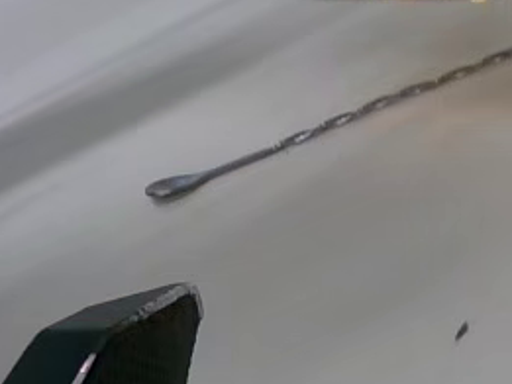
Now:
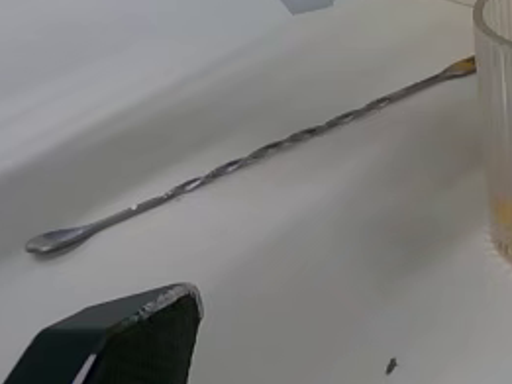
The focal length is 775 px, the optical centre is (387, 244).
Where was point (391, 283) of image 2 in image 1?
[478, 246]
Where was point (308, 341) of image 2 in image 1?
[388, 300]
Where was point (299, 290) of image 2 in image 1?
[386, 248]
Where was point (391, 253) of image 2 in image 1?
[483, 215]
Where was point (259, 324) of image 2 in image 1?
[344, 279]
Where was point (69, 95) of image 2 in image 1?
[202, 46]
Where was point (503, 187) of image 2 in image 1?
out of view
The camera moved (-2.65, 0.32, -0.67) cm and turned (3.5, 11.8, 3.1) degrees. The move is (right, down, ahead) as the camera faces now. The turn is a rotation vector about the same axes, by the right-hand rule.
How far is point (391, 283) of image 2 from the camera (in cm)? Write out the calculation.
Same point in image 1: (478, 246)
Lens distortion: small
Without the rotation = (478, 246) rotated by (-3.5, -11.8, -3.1) degrees = (319, 293)
Disparity in x = 319 - 391 = -72 px
Pixels from centre = 319 - 387 = -68 px
Depth = (focal length * move right - pixels from centre * move ahead) / disparity = (775 * (-2.65) - (-68) * (-0.67)) / (-72) = (-2053.75 - 45.56) / (-72) = -2099.31 / (-72) = 29.2 cm
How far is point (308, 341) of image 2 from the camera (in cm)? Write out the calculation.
Same point in image 1: (388, 300)
Lens distortion: small
Without the rotation = (388, 300) rotated by (-3.5, -11.8, -3.1) degrees = (230, 354)
Disparity in x = 230 - 308 = -78 px
Pixels from centre = 230 - 387 = -157 px
Depth = (focal length * move right - pixels from centre * move ahead) / disparity = (775 * (-2.65) - (-157) * (-0.67)) / (-78) = (-2053.75 - 105.19) / (-78) = -2158.94 / (-78) = 27.7 cm
